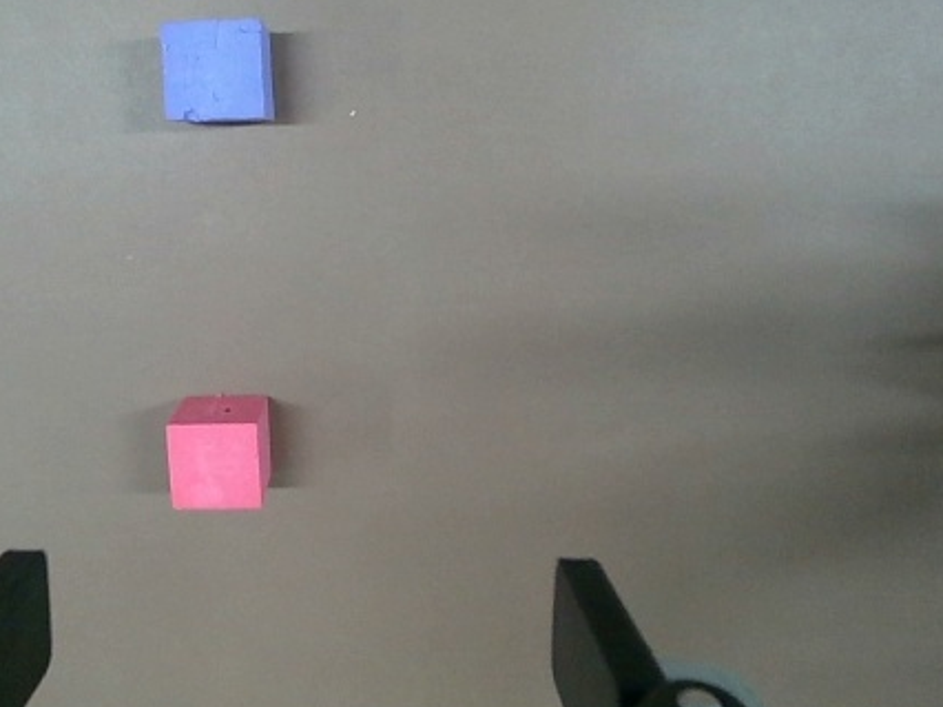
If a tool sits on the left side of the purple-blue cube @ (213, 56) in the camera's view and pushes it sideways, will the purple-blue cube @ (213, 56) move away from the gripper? no
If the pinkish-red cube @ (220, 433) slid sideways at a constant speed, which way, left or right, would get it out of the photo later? right
